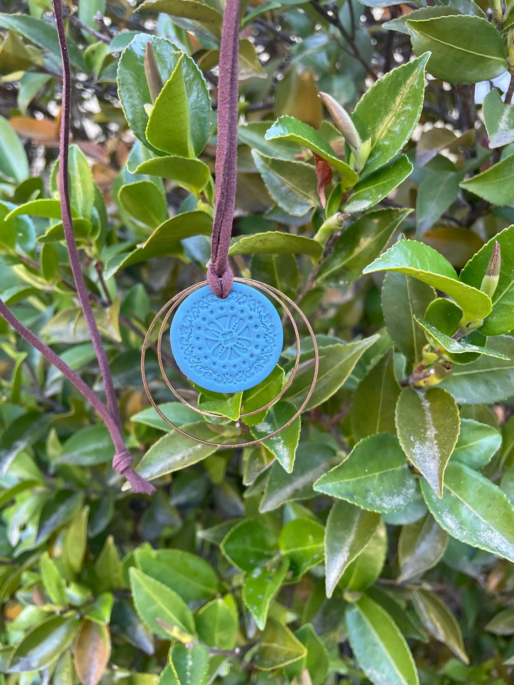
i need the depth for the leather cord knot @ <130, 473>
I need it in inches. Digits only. 8.5
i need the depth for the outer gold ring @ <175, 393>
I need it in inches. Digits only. 8.0
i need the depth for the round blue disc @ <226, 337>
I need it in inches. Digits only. 7.4
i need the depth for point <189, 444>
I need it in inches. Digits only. 9.0
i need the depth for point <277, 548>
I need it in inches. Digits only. 10.8
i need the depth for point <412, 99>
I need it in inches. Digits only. 7.5
